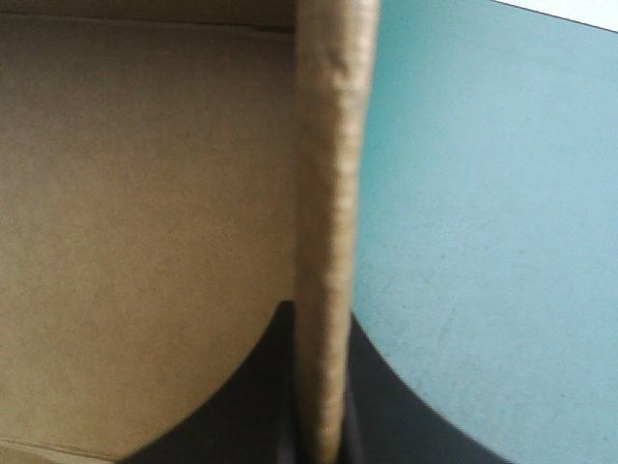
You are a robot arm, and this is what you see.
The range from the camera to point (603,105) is 15.7 inches.
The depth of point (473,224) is 14.4 inches.
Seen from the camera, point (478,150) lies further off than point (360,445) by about 12.8 inches.
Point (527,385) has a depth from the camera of 12.5 inches.
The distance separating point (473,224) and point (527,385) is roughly 4.6 inches.
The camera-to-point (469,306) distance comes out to 13.4 inches.
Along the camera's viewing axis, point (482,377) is 12.6 inches out.
